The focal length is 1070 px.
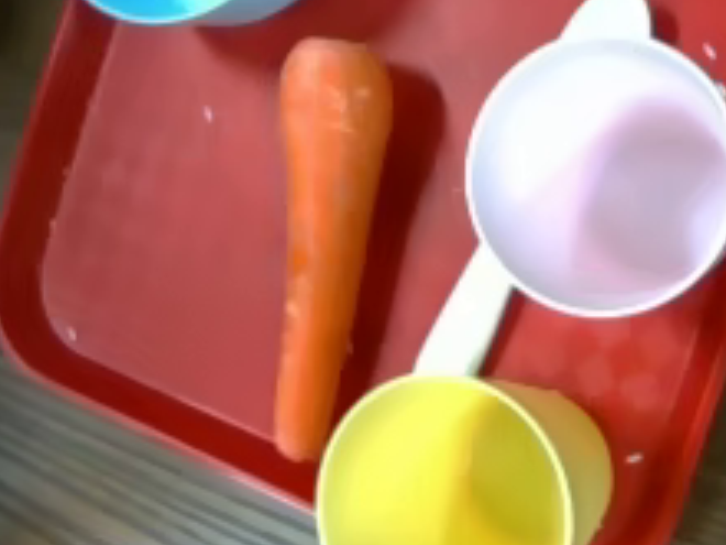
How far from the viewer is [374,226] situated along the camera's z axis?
1.321 feet

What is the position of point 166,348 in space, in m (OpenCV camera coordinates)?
(-0.074, 0.029, 0.445)

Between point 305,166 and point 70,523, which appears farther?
point 70,523

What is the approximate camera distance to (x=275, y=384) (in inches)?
16.55

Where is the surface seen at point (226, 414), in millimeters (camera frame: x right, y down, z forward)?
(-50, 54, 431)

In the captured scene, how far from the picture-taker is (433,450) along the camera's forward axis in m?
0.340

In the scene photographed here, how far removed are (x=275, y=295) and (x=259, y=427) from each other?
0.050 metres

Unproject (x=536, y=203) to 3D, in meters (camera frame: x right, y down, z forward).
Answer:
(0.054, -0.021, 0.328)

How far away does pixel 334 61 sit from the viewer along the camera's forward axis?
1.211 feet

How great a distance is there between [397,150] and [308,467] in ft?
0.398

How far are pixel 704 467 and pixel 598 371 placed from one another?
0.047m

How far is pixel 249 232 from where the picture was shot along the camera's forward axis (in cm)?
42.9

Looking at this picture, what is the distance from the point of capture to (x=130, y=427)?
437mm

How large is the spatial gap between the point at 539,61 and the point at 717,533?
17.0 centimetres

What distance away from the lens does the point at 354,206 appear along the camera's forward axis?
37.7cm

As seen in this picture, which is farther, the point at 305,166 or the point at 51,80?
the point at 51,80

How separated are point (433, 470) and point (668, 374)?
8.3cm

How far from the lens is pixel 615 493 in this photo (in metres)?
0.354

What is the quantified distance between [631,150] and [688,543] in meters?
0.133

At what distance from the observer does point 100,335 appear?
461mm
